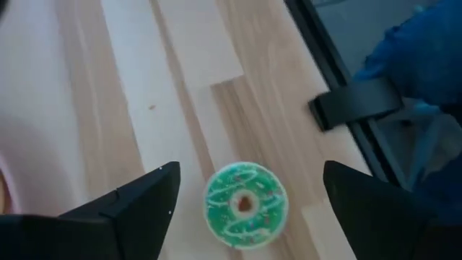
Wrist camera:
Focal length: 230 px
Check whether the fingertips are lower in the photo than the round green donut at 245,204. No.
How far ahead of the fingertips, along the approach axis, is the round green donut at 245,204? 0.011 m or so.
